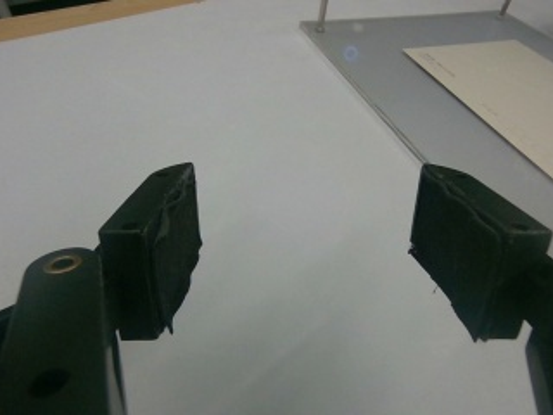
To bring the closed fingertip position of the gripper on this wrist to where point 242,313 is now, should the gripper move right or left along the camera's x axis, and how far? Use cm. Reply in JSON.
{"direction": "left", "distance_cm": 2.0}

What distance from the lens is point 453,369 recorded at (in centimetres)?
14.2

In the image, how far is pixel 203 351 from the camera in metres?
0.141

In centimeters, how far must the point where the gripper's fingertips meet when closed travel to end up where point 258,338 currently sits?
6.9

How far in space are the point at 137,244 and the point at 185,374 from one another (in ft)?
0.267

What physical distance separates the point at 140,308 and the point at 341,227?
0.416 ft

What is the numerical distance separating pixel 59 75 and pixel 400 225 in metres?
0.253

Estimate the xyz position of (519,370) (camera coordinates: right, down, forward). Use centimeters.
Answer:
(9.4, 6.3, 14.2)

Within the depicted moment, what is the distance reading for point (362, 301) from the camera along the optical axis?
0.160m

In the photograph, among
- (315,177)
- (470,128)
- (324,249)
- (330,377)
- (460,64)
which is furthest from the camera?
(460,64)

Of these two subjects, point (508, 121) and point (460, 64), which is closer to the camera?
point (508, 121)

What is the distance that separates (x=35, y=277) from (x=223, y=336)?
0.288 feet

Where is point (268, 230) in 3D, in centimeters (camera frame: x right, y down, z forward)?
(-0.4, 1.1, 18.3)

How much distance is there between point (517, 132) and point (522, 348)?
16.8cm

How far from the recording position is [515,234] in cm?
7.2

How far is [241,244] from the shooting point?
0.580ft

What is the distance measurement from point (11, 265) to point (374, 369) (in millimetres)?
156

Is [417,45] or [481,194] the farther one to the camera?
[417,45]

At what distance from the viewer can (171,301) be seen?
0.275 ft

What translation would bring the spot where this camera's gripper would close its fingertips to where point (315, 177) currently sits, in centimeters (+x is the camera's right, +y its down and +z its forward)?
(1.5, -1.3, 10.5)

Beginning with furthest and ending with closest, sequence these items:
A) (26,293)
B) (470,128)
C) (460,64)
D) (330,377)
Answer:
(460,64) > (470,128) > (330,377) > (26,293)

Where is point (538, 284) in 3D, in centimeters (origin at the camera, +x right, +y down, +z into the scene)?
(5.2, 1.5, 7.3)

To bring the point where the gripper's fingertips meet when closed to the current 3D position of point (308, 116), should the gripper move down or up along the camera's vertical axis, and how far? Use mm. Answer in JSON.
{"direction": "up", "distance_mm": 57}

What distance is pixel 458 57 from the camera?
0.333 metres

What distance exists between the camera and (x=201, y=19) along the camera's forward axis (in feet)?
1.151

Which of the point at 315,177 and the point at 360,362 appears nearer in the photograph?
the point at 360,362

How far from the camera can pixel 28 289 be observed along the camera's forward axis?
0.220 feet
